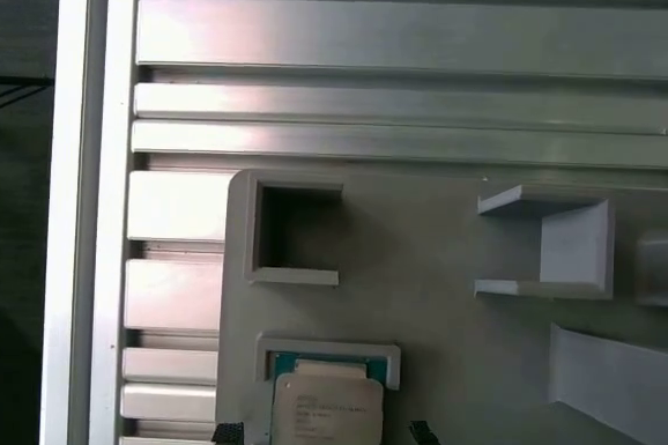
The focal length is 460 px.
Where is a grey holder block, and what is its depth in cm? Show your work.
Location: (578, 222)
Edges: (543, 296), (547, 186)
Size in the image = √((547 - 543)² + (296 - 186)²) = 110 px
Physical size ≈ 3.8 cm
Depth = focal length × physical size / size in the image = 460 × 3.8 / 110 = 15.9 cm
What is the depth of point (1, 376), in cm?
106.3
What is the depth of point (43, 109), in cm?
108.3
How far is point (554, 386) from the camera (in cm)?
19.1
